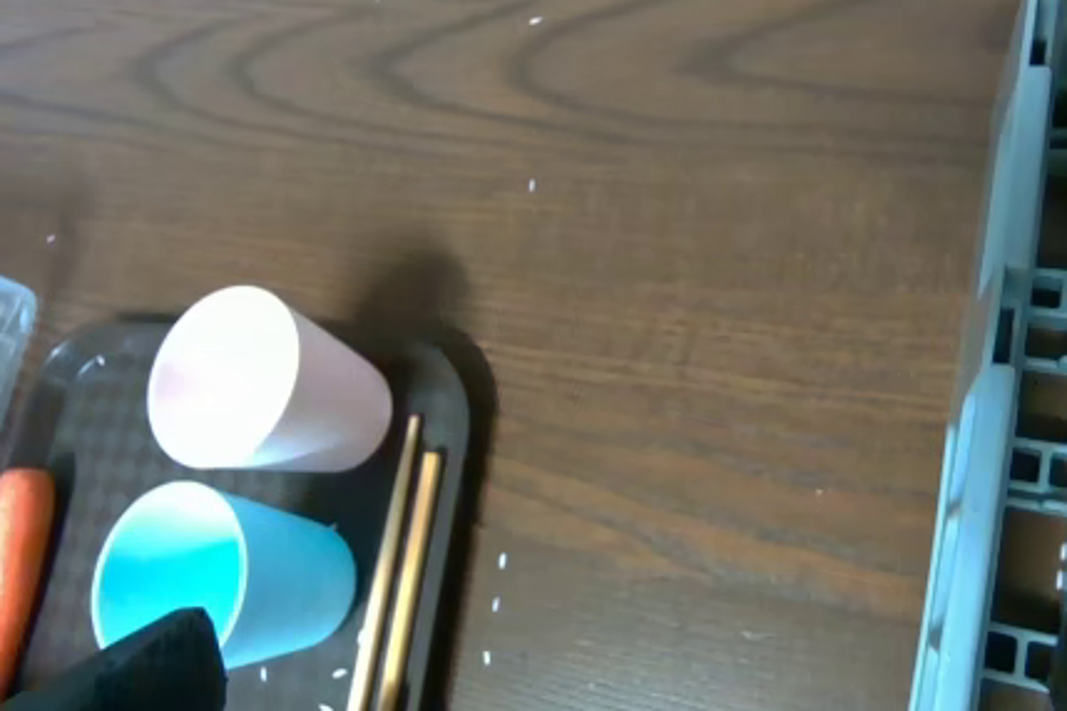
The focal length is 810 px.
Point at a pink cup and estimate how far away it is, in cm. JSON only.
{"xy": [267, 396], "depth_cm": 33.1}
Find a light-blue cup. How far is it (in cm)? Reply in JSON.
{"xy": [212, 553], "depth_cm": 35.3}
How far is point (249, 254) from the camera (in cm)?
46.2
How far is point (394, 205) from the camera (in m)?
0.44
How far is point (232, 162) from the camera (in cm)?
48.7
